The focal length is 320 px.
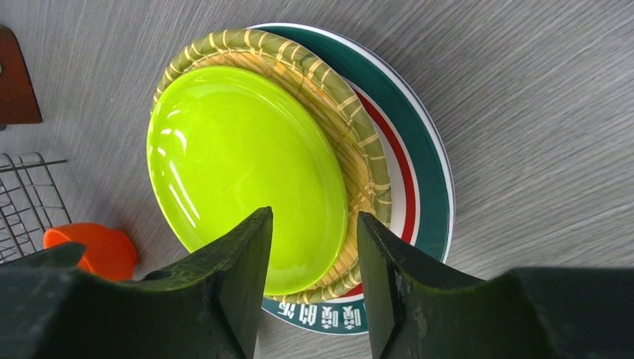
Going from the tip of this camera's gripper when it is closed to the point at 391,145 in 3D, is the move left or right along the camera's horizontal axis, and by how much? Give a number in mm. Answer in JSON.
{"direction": "right", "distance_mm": 38}

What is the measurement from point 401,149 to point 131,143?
0.278m

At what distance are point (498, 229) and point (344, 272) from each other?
0.292 feet

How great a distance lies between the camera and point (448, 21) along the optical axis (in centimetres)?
15.4

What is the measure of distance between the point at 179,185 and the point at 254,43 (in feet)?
0.356

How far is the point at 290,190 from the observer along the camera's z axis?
0.181 m

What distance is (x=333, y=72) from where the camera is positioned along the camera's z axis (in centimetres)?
14.9

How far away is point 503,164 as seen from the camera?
163 mm

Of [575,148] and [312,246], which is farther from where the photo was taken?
[312,246]

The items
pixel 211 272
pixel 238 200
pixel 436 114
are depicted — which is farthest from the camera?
pixel 238 200

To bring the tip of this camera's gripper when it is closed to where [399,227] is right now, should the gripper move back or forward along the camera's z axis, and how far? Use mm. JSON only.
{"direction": "forward", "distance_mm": 22}

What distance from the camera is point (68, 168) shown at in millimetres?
404

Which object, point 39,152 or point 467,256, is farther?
point 39,152

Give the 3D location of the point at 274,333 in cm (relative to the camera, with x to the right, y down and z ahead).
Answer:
(-4.2, 14.5, 30.4)

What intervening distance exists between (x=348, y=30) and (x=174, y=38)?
0.144 meters

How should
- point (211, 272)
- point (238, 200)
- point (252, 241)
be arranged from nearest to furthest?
point (211, 272), point (252, 241), point (238, 200)

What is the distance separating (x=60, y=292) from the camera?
0.109 feet

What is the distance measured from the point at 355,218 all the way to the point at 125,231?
1.082ft

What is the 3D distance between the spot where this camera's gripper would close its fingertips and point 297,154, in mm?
37

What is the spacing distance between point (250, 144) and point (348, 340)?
178mm

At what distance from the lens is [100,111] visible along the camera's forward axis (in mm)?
326

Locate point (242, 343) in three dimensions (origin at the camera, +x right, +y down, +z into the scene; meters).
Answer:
(-0.023, 0.049, 0.097)

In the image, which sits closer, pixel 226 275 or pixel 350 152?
pixel 226 275

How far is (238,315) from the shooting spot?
90 mm

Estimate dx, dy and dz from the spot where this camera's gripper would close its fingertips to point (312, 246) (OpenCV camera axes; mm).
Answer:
(0, 21, 36)

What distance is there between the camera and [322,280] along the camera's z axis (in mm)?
201

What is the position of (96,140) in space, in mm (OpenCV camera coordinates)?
(-241, -44, 348)
